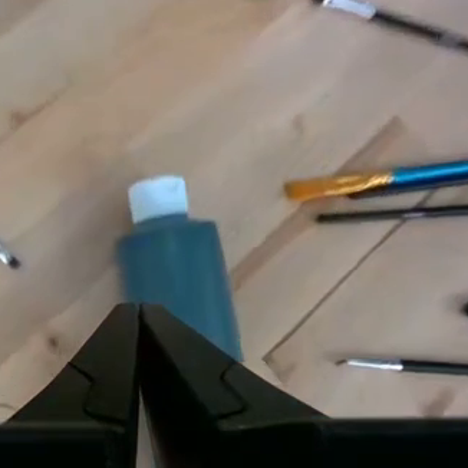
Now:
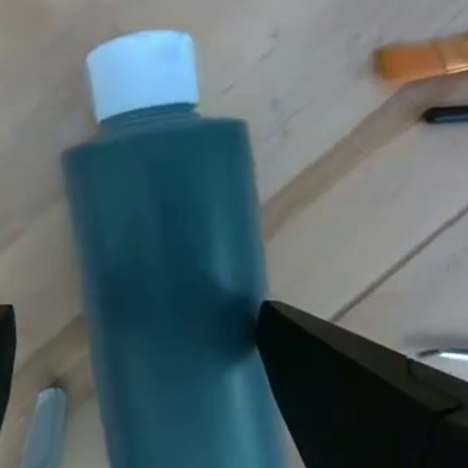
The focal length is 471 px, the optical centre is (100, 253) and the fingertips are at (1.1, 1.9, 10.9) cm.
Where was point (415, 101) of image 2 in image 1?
[311, 211]
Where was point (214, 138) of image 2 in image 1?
[198, 232]
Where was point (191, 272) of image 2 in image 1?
[190, 310]
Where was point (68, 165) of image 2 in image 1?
[118, 248]
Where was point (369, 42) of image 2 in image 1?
[281, 178]
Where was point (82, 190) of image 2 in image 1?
[126, 262]
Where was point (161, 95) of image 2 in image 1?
[168, 209]
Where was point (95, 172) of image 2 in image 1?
[134, 252]
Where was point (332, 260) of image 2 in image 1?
[276, 304]
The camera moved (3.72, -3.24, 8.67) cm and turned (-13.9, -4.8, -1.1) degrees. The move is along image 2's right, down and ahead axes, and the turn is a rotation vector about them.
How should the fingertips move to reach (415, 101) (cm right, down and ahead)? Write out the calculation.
Same point in image 1: (311, 211)
Lens distortion: small, but the point shifts too little to triangulate reliably
Estimated depth ≈ 14.9 cm
Right of the camera ≈ 10.1 cm
Down from the camera ≈ -4.9 cm
Offset = (right, down, depth) - fingertips = (10.1, -4.9, 14.9) - (1.1, 1.9, 10.9) = (9.0, -6.8, 4.0) cm
Between the fingers? no
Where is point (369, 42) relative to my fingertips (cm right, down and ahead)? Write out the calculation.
Same point in image 1: (281, 178)
Lens distortion: small, but the point shifts too little to triangulate reliably
Estimated depth ≈ 14.7 cm
Right of the camera ≈ 8.5 cm
Down from the camera ≈ -6.7 cm
Offset = (right, down, depth) - fingertips = (8.5, -6.7, 14.7) - (1.1, 1.9, 10.9) = (7.4, -8.6, 3.8) cm
Between the fingers? no
